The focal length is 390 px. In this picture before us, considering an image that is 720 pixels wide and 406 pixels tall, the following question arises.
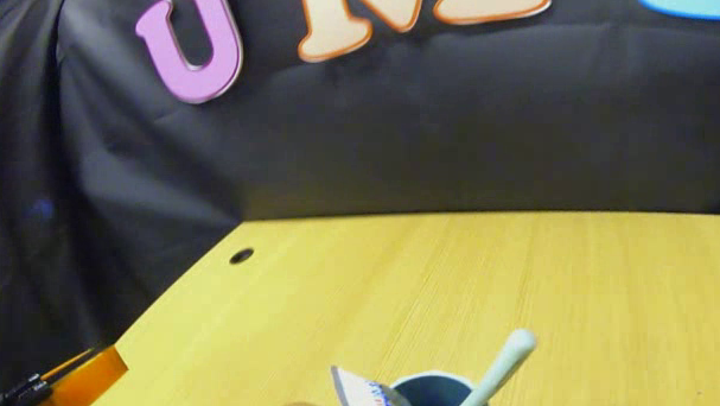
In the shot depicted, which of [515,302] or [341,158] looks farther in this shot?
[341,158]

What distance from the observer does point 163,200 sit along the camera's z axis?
89.5cm

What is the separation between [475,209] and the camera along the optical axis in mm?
605

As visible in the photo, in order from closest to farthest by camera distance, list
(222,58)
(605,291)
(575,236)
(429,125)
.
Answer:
(605,291) < (575,236) < (429,125) < (222,58)

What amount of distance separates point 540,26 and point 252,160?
570mm

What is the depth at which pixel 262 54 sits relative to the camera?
621mm

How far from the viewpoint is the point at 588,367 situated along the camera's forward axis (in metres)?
0.258

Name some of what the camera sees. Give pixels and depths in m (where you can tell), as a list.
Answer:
- pale toothbrush (496, 374)
- yellow desktop (648, 348): 0.246 m

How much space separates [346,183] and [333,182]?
0.085 feet

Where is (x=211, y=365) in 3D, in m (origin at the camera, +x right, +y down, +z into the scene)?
(-0.214, 0.227, 0.444)

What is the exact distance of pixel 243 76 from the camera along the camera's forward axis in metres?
0.658

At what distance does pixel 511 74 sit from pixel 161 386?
691 millimetres

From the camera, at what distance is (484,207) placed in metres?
0.597

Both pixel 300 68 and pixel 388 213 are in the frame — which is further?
pixel 388 213

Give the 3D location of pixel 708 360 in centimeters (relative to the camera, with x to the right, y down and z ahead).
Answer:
(30.0, 14.4, 19.9)

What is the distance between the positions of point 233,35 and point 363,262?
530 mm

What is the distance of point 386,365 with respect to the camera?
0.356 metres

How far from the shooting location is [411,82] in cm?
54.9
